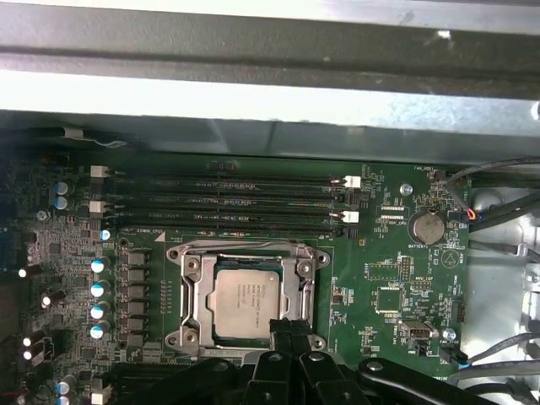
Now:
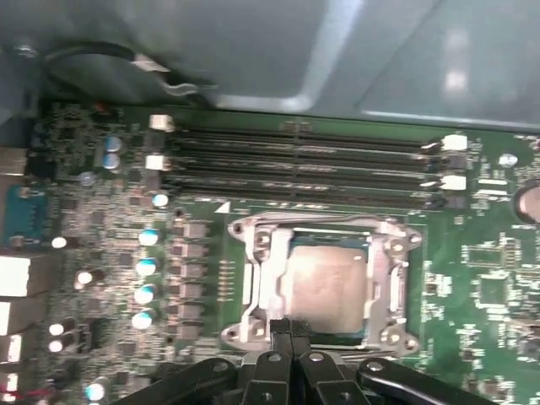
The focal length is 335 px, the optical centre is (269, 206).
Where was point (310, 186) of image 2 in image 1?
[234, 216]
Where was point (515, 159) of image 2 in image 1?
[410, 189]
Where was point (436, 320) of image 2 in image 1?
[341, 324]
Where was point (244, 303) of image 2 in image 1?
[180, 315]
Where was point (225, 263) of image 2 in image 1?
[165, 283]
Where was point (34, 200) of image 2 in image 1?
[1, 235]
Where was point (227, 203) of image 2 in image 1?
[164, 233]
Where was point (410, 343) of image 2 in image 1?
[319, 343]
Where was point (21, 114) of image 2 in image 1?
out of view
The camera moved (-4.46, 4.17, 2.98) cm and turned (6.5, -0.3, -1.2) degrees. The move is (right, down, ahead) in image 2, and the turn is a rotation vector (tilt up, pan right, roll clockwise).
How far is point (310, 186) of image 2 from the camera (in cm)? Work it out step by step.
In image 1: (234, 216)
Lens distortion: small
Without the rotation = (234, 216) rotated by (-6.5, 0.3, 1.2) degrees = (235, 254)
Disparity in x = 235 - 310 = -75 px
Pixels from centre = 235 - 269 = -34 px
Depth = (focal length · move right - pixels from centre · move ahead) / disparity = (335 · (-4.46) - (-34) · 2.98) / (-75) = (-1494.1 - (-101.32)) / (-75) = -1392.78 / (-75) = 18.6 cm
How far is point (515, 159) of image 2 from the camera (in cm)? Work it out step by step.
In image 1: (410, 189)
Lens distortion: small
Without the rotation = (410, 189) rotated by (-6.5, 0.3, 1.2) degrees = (412, 230)
Disparity in x = 412 - 515 = -103 px
Pixels from centre = 412 - 269 = 143 px
Depth = (focal length · move right - pixels from centre · move ahead) / disparity = (335 · (-4.46) - 143 · 2.98) / (-103) = (-1494.1 - 426.14) / (-103) = -1920.24 / (-103) = 18.6 cm
